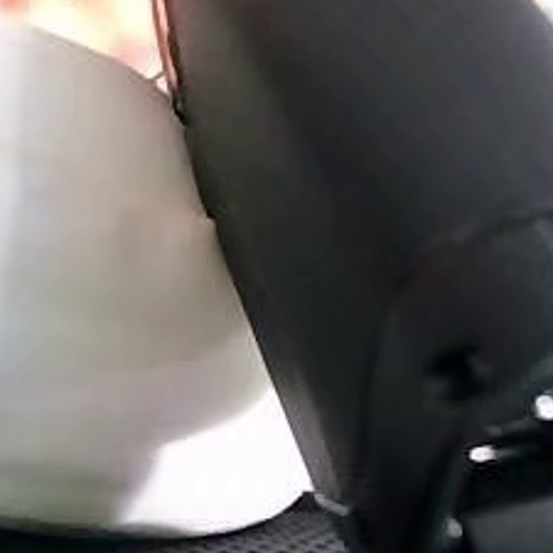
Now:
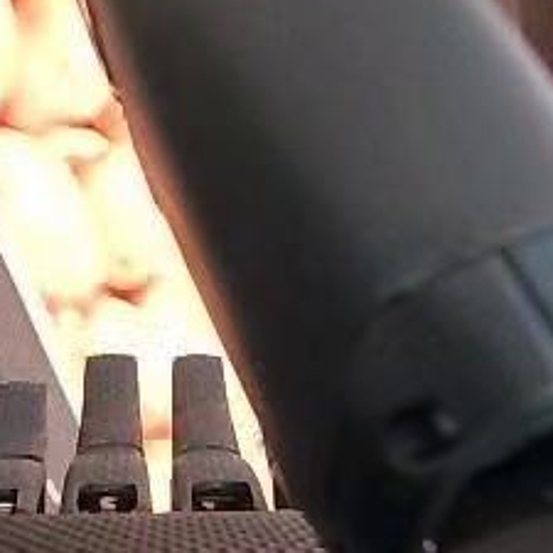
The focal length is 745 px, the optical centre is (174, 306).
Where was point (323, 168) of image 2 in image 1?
moved
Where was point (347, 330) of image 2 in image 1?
on the gripper
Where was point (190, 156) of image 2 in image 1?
on the gripper
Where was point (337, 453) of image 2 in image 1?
on the gripper
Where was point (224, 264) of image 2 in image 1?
on the gripper
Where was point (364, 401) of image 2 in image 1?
on the gripper
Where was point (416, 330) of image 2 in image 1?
on the gripper
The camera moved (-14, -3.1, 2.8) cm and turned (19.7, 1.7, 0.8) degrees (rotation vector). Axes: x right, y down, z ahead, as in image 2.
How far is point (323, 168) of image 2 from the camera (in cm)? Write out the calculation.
Same point in image 1: it moved, so can't triangulate
Depth by eye: about 6.2 cm
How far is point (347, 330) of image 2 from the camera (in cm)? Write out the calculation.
Same point in image 1: it moves with the camera, so can't triangulate
Depth by eye: about 5.8 cm
